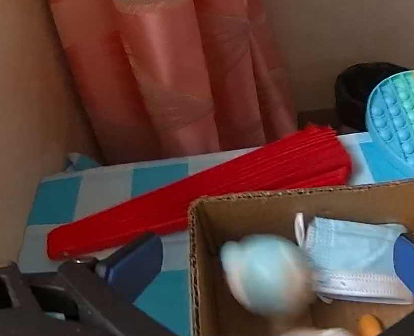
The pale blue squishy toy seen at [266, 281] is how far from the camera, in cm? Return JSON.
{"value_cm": 20.3}

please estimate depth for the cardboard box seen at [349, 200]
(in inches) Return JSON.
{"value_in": 9.1}

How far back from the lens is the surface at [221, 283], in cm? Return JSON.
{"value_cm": 25.5}

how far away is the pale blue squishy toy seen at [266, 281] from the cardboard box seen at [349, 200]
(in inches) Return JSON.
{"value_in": 3.1}

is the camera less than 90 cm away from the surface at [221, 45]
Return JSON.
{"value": true}

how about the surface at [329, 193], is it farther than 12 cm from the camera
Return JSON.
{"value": true}

